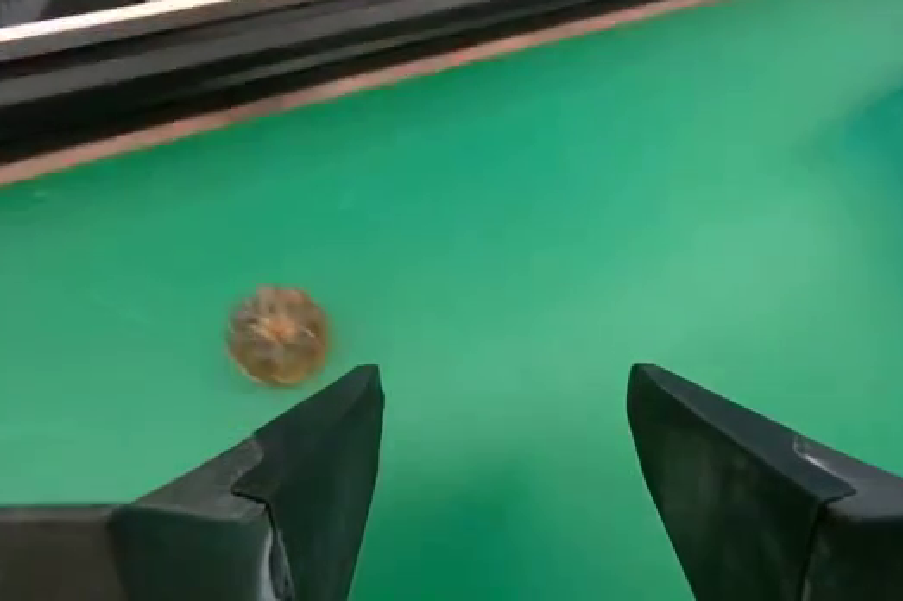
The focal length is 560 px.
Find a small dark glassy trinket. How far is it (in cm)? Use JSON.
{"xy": [278, 322], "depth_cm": 14.3}
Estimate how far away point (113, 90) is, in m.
0.15
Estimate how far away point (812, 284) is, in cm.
18.9
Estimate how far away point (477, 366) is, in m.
0.15
